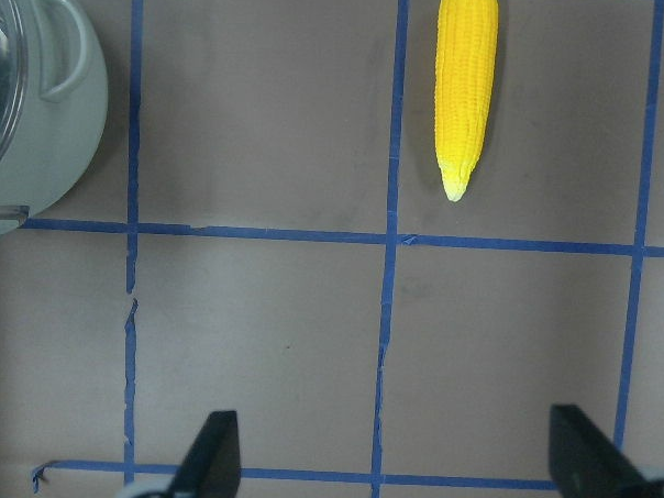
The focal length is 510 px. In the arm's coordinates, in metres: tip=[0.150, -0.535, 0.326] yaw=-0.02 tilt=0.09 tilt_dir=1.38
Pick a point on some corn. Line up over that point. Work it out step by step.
Corn: pixel (466, 46)
Going straight down, the gripper lands at: (364, 290)
Gap right in the picture ≈ 0.087 m
Gap up in the picture ≈ 0.208 m
Picture right, in the arm's axes = (cos(yaw), sin(yaw)) = (cos(-0.02), sin(-0.02)) = (1.000, -0.020)
Picture up, in the arm's axes = (-sin(yaw), cos(yaw)) = (0.020, 1.000)
Move = gap right · picture right + gap up · picture up = 0.087 · (1.000, -0.020) + 0.208 · (0.020, 1.000) = (0.091, 0.206) m
Goal = tip + move = (0.150, -0.535) + (0.091, 0.206) = (0.241, -0.329) m
Length of the move = √(0.091² + 0.206²) = 0.225 m
Lined up already (within 0.02 m)? 0.225 ≥ 0.02, so no
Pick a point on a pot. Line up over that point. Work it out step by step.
Pot: pixel (51, 58)
Going straight down, the gripper lands at: (364, 290)
Gap right in the picture ≈ -0.217 m
Gap up in the picture ≈ 0.181 m
Picture right, in the arm's axes = (cos(yaw), sin(yaw)) = (cos(-0.02), sin(-0.02)) = (1.000, -0.020)
Picture up, in the arm's axes = (-sin(yaw), cos(yaw)) = (0.020, 1.000)
Move = gap right · picture right + gap up · picture up = -0.217 · (1.000, -0.020) + 0.181 · (0.020, 1.000) = (-0.213, 0.185) m
Goal = tip + move = (0.150, -0.535) + (-0.213, 0.185) = (-0.063, -0.350) m
Length of the move = √((-0.213)² + 0.185²) = 0.282 m
Lined up already (within 0.02 m)? 0.282 ≥ 0.02, so no
